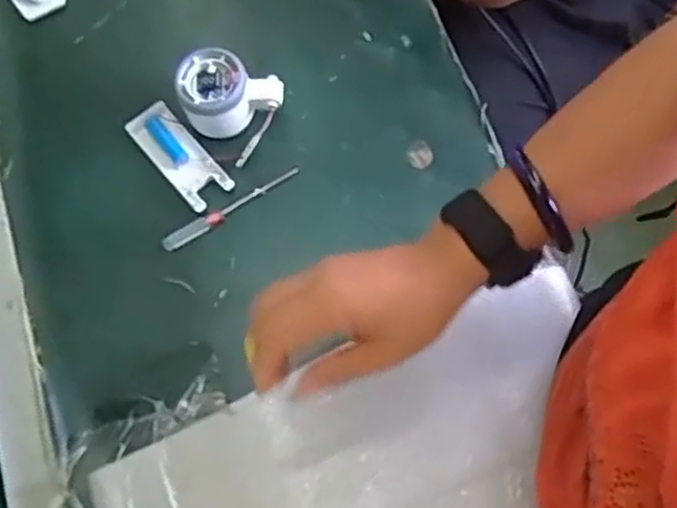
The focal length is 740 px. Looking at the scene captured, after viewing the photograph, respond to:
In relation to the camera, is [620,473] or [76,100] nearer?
[620,473]

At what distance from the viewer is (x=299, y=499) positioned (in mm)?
524

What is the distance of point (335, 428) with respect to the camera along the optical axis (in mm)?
537

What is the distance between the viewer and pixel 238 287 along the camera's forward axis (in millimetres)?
597

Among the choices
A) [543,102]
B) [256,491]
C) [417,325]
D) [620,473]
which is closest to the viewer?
[620,473]

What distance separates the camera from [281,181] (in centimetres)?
62.1

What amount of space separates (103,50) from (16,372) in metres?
0.291

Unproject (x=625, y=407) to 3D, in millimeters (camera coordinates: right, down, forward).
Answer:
(110, 59, 285)

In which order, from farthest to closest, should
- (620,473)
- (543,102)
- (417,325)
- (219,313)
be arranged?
(543,102)
(219,313)
(417,325)
(620,473)

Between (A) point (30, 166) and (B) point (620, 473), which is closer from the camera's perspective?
(B) point (620, 473)

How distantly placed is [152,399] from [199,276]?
102 millimetres

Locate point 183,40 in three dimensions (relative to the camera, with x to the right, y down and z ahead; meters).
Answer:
(-0.138, -0.190, 0.663)

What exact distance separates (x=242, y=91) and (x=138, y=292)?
7.22 inches

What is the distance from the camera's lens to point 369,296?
41.4 cm

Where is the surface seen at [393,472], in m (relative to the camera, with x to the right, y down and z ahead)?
(0.039, 0.155, 0.528)

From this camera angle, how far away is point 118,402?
56.7cm

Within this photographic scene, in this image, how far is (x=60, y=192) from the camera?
0.623 meters

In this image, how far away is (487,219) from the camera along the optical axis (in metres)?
0.423

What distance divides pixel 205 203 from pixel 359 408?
0.691 ft

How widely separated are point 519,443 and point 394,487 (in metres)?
0.095

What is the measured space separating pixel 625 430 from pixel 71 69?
0.564 metres

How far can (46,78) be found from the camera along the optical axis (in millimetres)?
662
